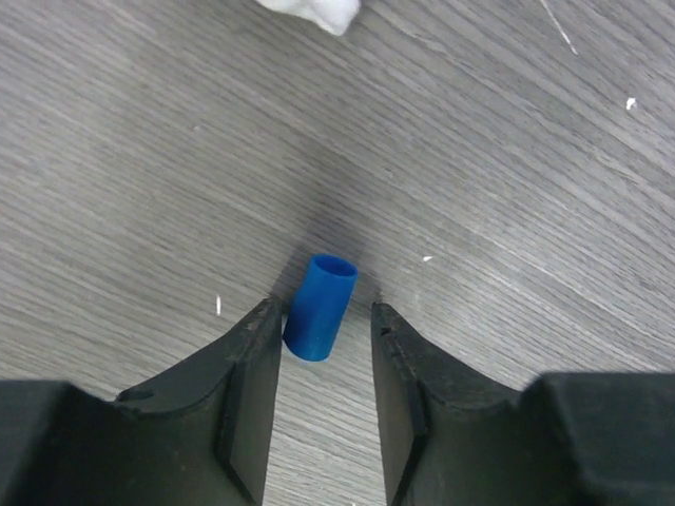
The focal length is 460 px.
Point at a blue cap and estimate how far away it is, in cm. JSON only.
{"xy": [321, 300], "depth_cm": 13.6}
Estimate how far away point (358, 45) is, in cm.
12.0
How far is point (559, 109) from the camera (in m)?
0.129
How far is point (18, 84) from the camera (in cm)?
12.0
